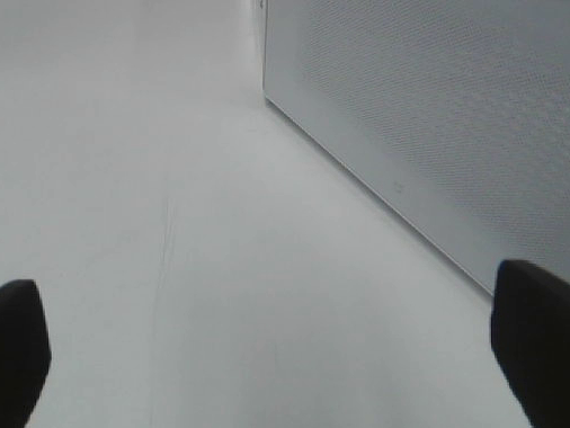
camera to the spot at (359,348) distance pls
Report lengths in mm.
398
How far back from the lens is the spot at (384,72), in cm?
39.7
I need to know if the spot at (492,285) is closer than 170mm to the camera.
no
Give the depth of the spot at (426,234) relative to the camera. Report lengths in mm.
453
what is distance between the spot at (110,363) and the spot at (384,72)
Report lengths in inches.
10.9
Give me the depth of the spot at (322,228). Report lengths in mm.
462
